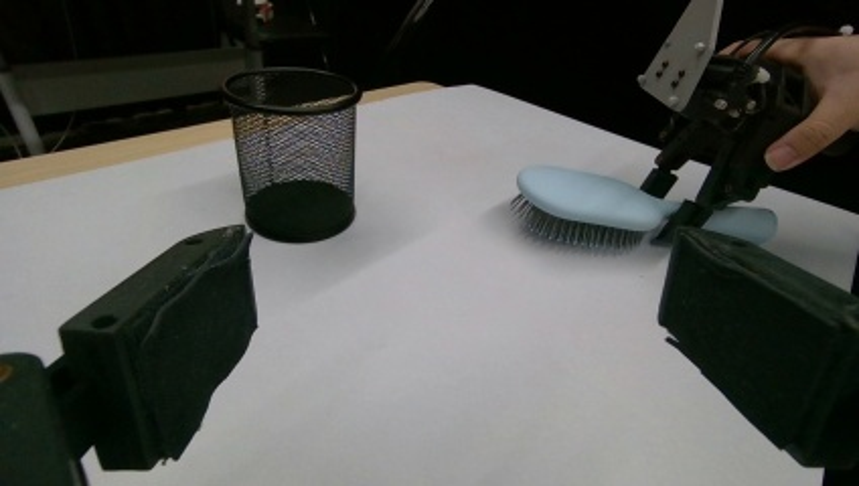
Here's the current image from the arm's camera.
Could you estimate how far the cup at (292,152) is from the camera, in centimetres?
27.5 centimetres
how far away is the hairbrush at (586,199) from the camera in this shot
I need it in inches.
13.1 inches
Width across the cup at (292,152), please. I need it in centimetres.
7.4 centimetres
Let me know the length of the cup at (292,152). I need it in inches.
5.0 inches
